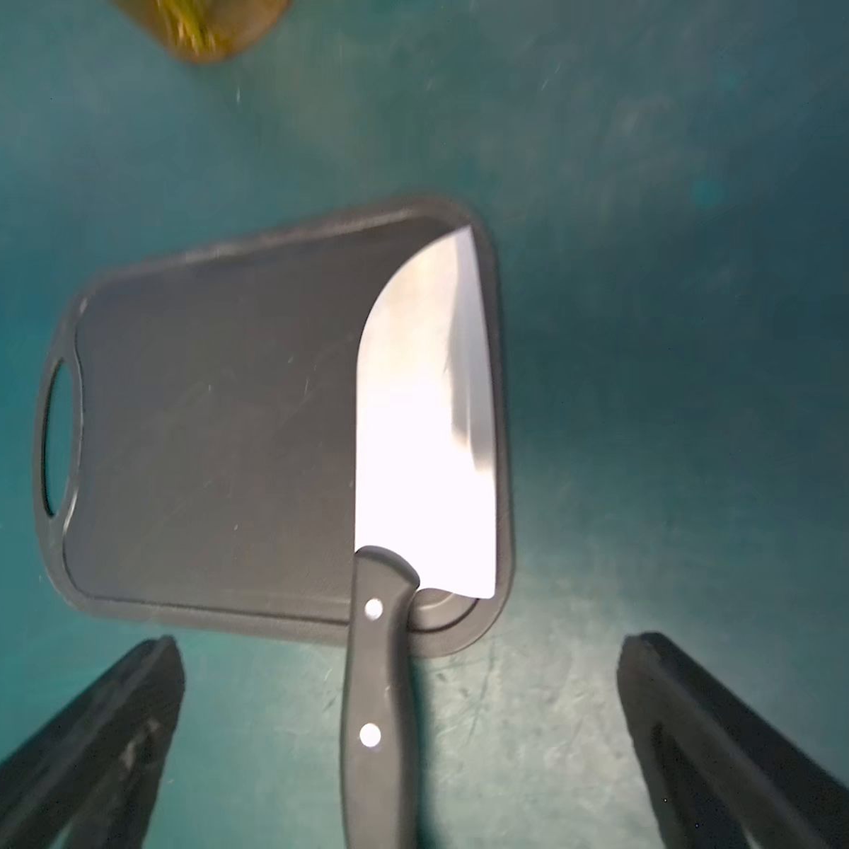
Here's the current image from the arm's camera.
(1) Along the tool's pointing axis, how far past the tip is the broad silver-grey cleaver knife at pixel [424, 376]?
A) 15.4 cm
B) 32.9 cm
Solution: A
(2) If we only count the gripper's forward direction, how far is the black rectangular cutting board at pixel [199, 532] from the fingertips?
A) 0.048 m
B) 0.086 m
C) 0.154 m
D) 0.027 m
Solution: C
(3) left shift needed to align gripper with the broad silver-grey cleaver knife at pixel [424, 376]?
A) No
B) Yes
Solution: A
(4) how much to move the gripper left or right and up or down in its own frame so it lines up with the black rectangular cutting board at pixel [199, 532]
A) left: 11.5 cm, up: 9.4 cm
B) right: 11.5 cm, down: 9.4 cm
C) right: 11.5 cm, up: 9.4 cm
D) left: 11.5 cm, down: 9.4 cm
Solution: D
